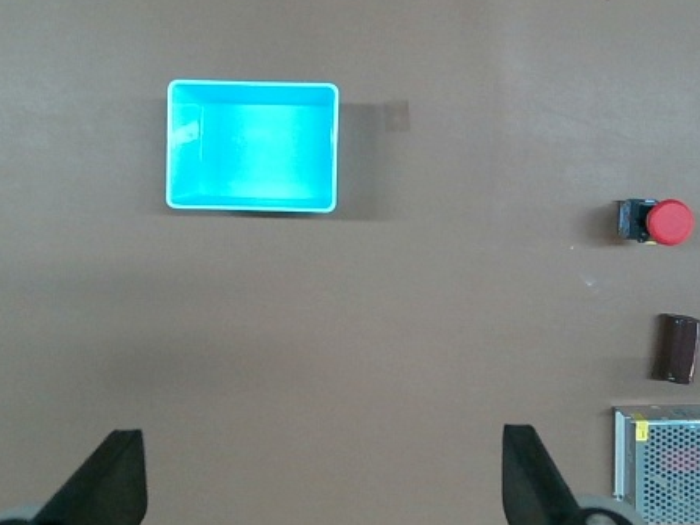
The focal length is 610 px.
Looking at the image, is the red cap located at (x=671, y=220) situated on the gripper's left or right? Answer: Right.
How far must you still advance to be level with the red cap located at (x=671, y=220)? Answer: 0.339 m.
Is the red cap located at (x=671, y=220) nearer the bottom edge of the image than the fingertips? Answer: No.
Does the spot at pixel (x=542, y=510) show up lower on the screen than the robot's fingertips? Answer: Yes.
